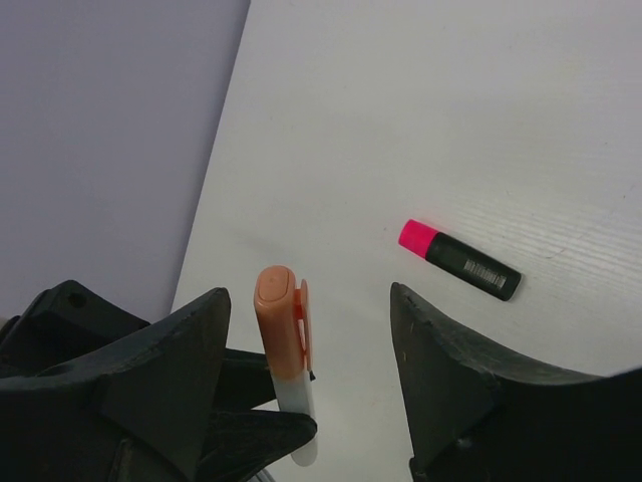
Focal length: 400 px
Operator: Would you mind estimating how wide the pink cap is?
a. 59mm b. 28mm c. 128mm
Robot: b.
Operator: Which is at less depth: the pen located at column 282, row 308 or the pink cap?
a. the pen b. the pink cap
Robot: a.
